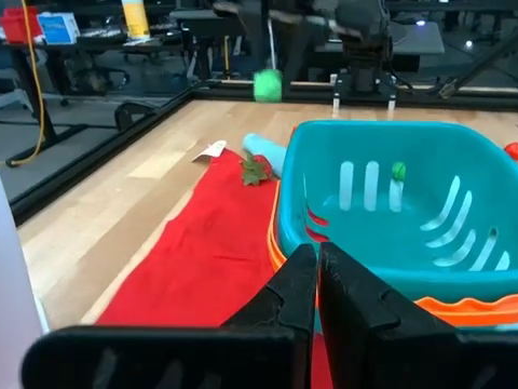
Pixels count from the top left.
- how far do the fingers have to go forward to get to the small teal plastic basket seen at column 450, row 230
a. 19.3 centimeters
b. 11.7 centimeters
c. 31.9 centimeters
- a
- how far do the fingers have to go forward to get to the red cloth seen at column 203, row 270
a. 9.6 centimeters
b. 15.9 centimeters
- b
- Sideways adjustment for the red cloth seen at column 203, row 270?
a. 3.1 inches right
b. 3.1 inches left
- b
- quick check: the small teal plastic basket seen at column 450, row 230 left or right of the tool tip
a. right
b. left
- a
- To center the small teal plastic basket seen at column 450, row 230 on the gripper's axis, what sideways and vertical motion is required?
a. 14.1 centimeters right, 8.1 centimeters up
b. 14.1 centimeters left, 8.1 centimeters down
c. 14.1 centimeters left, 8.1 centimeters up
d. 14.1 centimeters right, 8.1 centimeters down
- d
